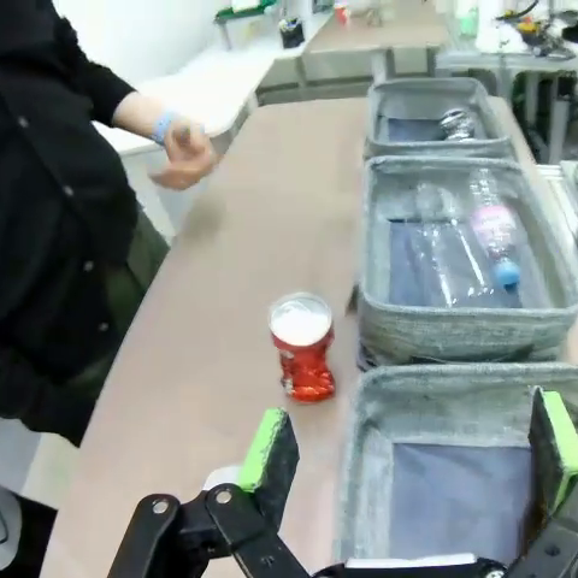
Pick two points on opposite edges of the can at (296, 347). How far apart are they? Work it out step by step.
Real size ≈ 4.4 cm
Edge pixels: (278, 348), (328, 346)
Size in pixels = √((328 - 278)² + (348 - 346)²) = 50 px
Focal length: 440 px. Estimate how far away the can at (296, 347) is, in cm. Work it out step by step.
Depth = focal length × real size / size in pixels = 440 × 4.4 / 50 = 38.7 cm
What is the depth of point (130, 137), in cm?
108.6
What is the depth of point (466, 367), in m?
0.35
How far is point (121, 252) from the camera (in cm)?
57.2
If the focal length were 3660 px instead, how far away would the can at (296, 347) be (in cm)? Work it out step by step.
Depth = focal length × real size / size in pixels = 3660 × 4.4 / 50 = 322.1 cm
